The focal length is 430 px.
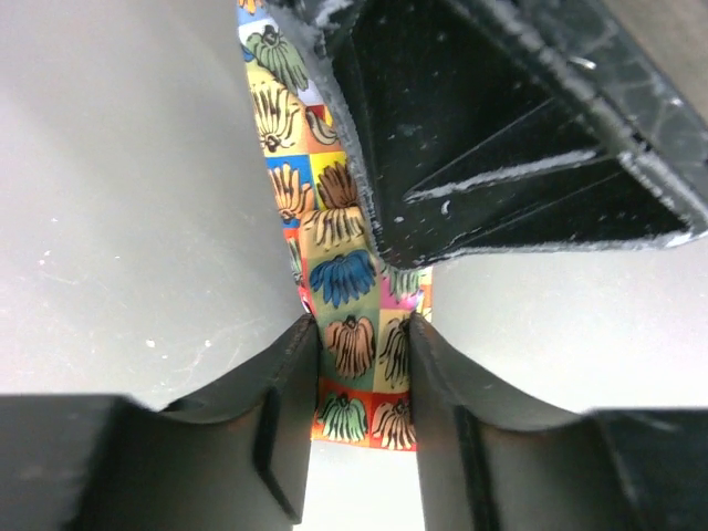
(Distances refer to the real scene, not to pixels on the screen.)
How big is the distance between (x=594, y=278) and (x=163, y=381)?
16.1 cm

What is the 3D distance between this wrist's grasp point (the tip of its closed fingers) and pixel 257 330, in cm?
3.8

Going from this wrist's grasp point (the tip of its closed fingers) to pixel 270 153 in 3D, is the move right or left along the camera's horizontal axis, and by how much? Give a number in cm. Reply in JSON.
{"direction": "left", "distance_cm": 2.6}

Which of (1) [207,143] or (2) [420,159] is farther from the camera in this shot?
(1) [207,143]

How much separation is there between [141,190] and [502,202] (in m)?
0.111

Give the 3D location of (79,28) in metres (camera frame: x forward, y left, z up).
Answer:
(0.119, 0.078, 0.067)

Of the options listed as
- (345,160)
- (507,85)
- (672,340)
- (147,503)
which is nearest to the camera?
(147,503)

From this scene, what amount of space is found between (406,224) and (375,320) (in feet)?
0.119

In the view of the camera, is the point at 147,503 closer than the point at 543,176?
Yes

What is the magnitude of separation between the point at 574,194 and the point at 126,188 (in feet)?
0.420

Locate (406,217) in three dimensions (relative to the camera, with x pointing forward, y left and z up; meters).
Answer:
(0.101, -0.011, 0.011)

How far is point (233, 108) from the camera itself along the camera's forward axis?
0.126m

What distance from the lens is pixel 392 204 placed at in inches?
3.83

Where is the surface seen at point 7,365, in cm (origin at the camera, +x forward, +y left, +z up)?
(16.5, 13.6, -3.8)

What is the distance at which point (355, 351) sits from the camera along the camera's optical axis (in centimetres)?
12.9

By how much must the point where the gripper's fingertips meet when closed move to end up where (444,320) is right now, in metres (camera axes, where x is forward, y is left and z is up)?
(0.001, -0.028, 0.000)

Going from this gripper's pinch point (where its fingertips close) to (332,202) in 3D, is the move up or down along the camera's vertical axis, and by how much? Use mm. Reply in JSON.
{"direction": "up", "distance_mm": 37}

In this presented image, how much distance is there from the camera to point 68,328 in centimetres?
15.8

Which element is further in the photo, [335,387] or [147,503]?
[335,387]

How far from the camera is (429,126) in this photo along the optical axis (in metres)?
0.075

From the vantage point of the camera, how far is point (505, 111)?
69mm

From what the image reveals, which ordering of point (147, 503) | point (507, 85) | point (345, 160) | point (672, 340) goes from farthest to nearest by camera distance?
1. point (672, 340)
2. point (345, 160)
3. point (507, 85)
4. point (147, 503)

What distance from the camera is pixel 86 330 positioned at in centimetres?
15.8

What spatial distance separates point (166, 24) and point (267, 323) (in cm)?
9.6

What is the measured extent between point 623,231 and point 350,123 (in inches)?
1.96

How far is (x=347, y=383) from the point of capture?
131 millimetres

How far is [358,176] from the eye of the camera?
8.9 cm
